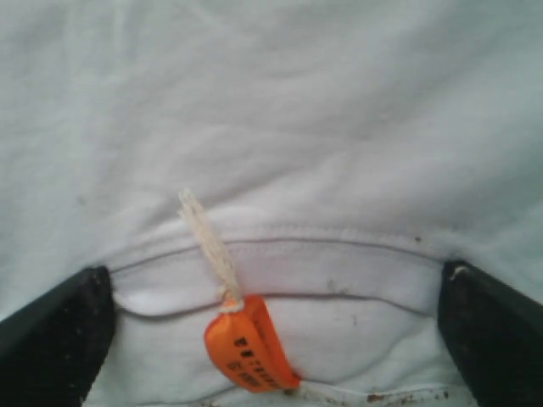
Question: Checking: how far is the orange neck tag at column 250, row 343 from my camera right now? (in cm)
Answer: 10 cm

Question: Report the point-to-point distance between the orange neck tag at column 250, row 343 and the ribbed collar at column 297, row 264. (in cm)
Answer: 3 cm

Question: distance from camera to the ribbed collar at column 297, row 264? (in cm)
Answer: 12 cm

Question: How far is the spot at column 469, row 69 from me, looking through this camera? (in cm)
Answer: 10 cm

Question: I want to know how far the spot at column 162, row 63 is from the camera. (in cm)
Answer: 10 cm

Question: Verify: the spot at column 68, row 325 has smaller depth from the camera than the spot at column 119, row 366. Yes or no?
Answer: yes

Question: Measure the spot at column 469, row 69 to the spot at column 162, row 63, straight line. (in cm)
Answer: 7 cm

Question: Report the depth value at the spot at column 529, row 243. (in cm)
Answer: 12 cm

